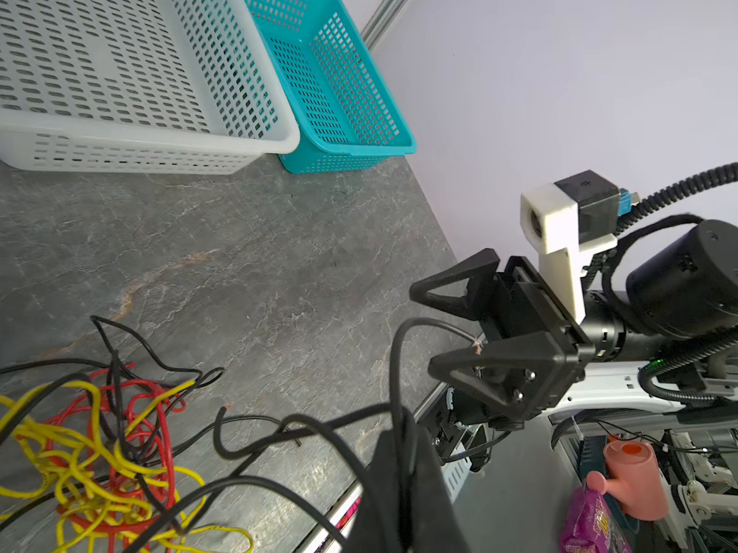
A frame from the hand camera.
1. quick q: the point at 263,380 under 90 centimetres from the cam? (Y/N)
Y
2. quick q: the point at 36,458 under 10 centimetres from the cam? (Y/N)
N
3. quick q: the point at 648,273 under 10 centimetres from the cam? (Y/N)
N
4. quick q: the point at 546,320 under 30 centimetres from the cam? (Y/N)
Y
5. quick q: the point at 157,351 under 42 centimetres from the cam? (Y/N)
Y
